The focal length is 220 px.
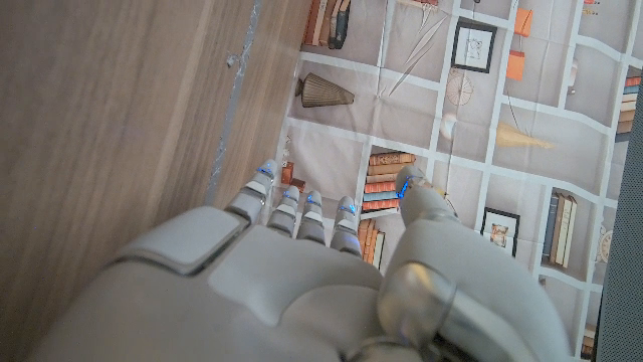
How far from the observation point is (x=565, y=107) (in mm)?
549

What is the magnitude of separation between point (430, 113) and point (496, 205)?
0.857 feet

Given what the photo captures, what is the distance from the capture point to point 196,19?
16.0cm

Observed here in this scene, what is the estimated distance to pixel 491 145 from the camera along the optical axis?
537 millimetres

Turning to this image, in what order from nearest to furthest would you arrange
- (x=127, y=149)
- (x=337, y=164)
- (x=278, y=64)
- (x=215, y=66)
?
(x=127, y=149), (x=215, y=66), (x=278, y=64), (x=337, y=164)

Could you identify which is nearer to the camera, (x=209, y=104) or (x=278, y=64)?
(x=209, y=104)

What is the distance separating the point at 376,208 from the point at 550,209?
43.3 centimetres

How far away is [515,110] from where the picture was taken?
54.1cm

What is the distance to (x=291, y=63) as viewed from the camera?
0.475 meters

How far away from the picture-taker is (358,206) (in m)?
0.517

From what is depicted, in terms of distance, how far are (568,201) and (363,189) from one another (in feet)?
1.681

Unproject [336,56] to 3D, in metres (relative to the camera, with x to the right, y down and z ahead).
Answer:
(0.024, -0.284, 0.520)

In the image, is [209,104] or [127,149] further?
[209,104]

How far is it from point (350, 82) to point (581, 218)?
0.649m

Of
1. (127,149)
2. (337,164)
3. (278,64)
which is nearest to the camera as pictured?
(127,149)

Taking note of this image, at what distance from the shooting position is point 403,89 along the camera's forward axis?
1.724 ft

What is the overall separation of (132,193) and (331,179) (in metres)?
0.399

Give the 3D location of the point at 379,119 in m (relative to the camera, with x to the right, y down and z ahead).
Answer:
(0.125, -0.151, 0.522)

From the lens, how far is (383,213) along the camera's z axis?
521 mm

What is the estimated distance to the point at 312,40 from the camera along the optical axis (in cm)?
52.1

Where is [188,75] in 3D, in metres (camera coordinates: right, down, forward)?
(-0.101, -0.077, 0.165)

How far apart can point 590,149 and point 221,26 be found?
32.64 inches

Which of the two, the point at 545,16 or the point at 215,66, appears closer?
the point at 215,66
